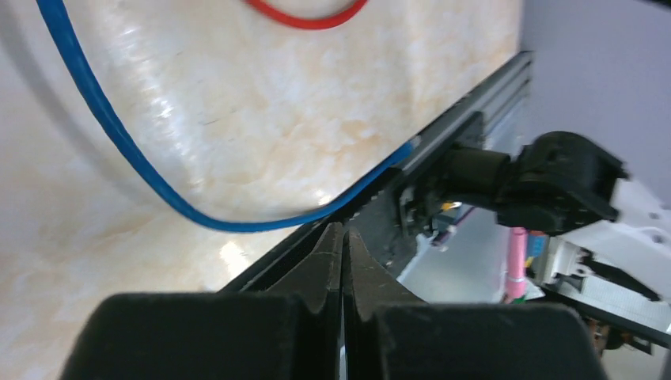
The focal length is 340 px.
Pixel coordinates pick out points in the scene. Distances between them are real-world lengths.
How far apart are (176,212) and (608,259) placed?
1.152ft

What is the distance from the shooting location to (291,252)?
0.784 feet

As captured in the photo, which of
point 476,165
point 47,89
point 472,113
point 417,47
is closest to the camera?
point 47,89

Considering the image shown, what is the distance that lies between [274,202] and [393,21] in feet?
0.547

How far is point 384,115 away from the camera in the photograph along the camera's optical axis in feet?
0.932

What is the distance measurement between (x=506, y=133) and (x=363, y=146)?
357 millimetres

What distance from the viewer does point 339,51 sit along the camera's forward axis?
0.746ft

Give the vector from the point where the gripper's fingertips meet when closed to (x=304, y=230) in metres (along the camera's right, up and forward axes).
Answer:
(-0.027, -0.010, 0.097)

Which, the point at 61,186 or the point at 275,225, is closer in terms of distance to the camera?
the point at 61,186

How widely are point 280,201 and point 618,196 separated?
0.924ft

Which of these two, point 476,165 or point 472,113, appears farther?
point 472,113

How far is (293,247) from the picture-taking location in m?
0.240

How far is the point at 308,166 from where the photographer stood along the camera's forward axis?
9.16 inches

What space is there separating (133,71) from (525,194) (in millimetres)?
302

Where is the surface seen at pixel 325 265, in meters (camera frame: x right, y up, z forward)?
(-0.004, -0.021, 0.097)

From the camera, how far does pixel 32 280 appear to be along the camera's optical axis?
0.132 meters

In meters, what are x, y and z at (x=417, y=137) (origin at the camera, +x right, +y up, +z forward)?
(0.075, 0.052, 0.338)

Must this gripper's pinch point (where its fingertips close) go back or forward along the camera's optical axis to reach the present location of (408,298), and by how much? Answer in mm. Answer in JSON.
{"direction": "back", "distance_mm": 75}

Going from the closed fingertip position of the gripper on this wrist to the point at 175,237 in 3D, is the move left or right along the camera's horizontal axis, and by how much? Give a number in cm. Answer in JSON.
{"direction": "left", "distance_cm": 8.4}

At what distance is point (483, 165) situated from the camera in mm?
342

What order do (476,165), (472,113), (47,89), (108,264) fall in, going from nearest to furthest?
(47,89), (108,264), (476,165), (472,113)

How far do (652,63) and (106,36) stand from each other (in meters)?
0.627

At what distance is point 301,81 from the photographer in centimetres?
20.9

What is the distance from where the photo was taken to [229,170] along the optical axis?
0.614 feet

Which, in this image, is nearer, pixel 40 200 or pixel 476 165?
pixel 40 200

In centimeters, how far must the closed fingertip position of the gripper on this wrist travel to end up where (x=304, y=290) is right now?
7.1

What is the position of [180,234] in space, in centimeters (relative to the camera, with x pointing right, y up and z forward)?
(-8.3, -2.3, 17.5)
